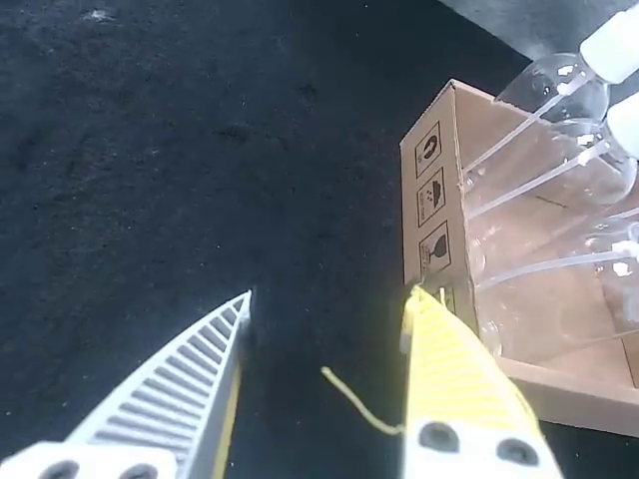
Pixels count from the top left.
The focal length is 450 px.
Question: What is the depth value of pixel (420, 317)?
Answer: 127 mm.

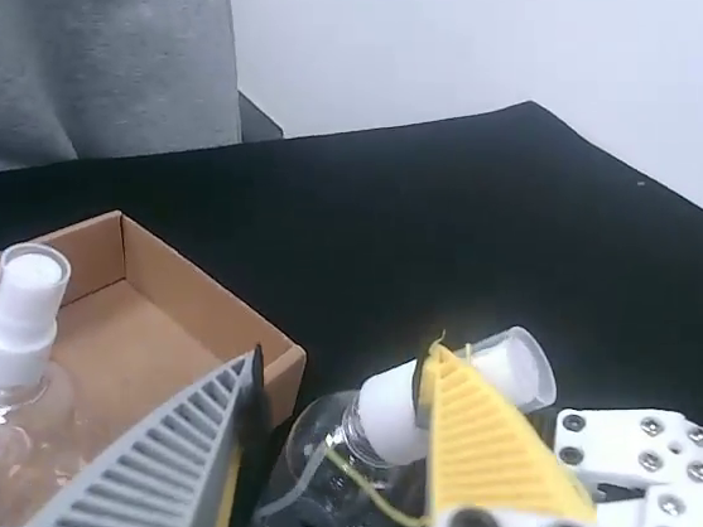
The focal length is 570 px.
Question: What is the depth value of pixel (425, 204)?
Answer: 497 mm.

